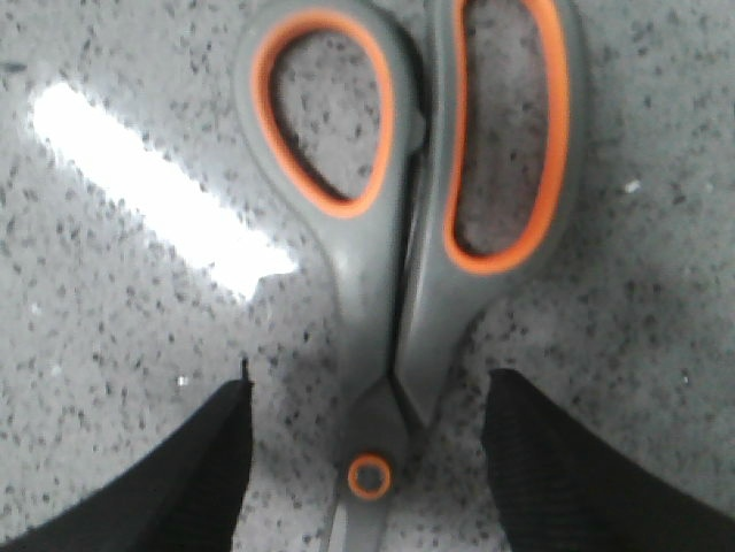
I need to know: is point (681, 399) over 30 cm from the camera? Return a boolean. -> false
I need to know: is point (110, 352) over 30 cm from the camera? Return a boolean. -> false
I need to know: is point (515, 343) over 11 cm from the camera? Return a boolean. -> true
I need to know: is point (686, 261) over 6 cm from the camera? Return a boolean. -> true
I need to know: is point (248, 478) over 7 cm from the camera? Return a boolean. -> true
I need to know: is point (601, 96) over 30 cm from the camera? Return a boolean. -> false
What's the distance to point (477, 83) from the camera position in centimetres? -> 13.2 cm
